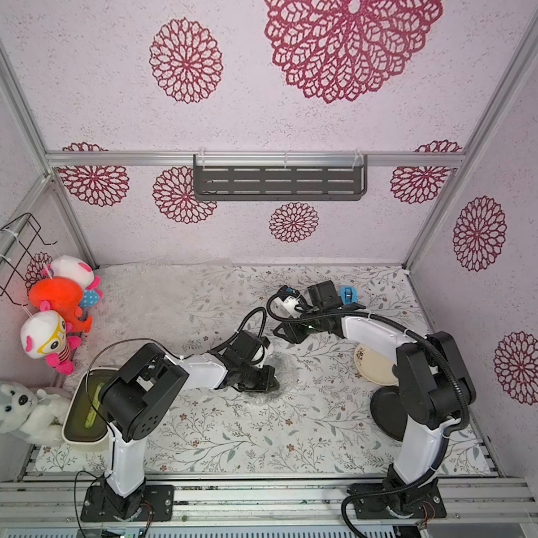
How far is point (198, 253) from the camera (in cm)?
125.0
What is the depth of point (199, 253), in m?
1.250
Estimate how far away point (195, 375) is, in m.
0.602
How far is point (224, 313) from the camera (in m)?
1.107
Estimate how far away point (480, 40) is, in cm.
75.5
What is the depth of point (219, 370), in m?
0.677
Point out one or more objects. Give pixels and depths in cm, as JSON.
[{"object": "grey husky plush toy", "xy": [37, 417], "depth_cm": 77.2}, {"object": "white pink plush toy", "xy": [74, 268], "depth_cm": 96.1}, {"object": "white plush doll yellow glasses", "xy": [43, 334], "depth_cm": 81.4}, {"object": "red orange plush toy", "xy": [60, 295], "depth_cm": 89.8}]
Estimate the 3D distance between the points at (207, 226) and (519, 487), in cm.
110.4
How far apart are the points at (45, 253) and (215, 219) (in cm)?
53.1
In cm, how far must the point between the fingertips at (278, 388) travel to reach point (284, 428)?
10.5
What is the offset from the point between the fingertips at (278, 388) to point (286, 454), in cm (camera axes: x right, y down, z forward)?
0.8, 13.7, -9.6
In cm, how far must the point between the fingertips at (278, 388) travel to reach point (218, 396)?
16.9
